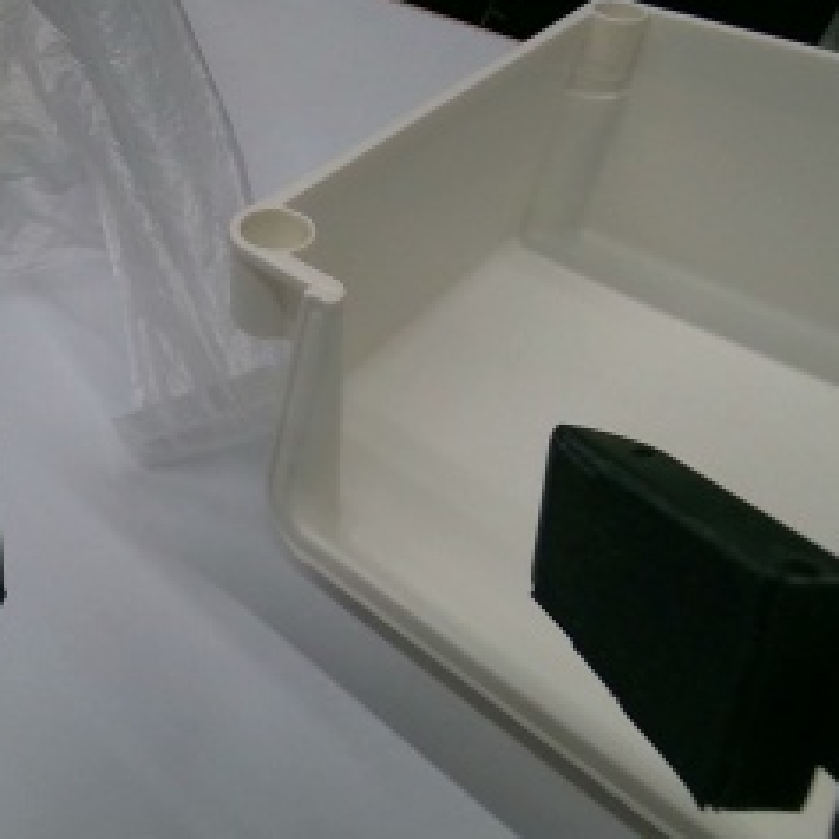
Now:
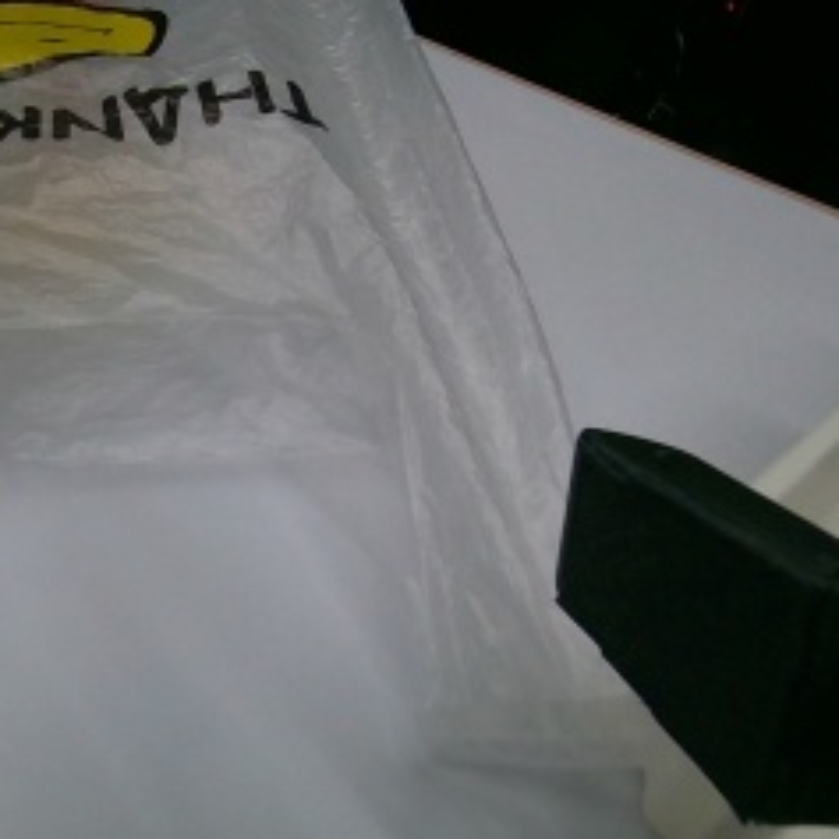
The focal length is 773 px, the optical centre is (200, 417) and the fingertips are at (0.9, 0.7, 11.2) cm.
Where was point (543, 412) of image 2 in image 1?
[228, 193]
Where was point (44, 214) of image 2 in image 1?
out of view
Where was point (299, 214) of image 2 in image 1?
[12, 51]
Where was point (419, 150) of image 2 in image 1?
[136, 1]
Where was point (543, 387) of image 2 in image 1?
[229, 175]
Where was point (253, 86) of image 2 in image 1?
out of view
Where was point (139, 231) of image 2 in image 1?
out of view
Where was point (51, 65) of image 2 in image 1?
out of view
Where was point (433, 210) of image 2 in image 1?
[146, 47]
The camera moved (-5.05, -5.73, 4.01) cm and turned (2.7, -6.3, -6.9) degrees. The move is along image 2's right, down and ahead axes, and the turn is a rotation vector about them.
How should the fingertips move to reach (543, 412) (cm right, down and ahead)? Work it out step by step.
In image 1: (228, 193)
Lens distortion: small
Without the rotation = (228, 193) rotated by (-2.7, 6.3, 6.9) degrees = (337, 240)
Shift in x = 337 - 543 = -206 px
Pixels from centre = 337 - 200 = 137 px
Depth = (focal length * move right - pixels from centre * move ahead) / shift = (773 * (-5.05) - 137 * 4.01) / (-206) = (-3903.65 - 549.37) / (-206) = -4453.02 / (-206) = 21.6 cm
Right of the camera = (x - centre x) * depth / focal length = (543 - 200) * 21.6 / 773 = 9.6 cm
Down from the camera = (y - centre y) * depth / focal length = (412 - 417) * 21.6 / 773 = -0.1 cm
From the fingertips = (right, down, depth) - fingertips = (9.6, -0.1, 21.6) - (0.9, 0.7, 11.2) = (8.7, -0.8, 10.4) cm
Between the fingers? no
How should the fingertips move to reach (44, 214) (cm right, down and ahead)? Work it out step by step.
In image 1: out of view, so can't triangulate
Estimated depth: about 23.6 cm
Right of the camera = (x - centre x) * depth / focal length = (44 - 200) * 23.6 / 773 = -4.8 cm
Down from the camera = (y - centre y) * depth / focal length = (214 - 417) * 23.6 / 773 = -6.2 cm
From the fingertips = (right, down, depth) - fingertips = (-4.8, -6.2, 23.6) - (0.9, 0.7, 11.2) = (-5.7, -6.9, 12.4) cm
Between the fingers? no
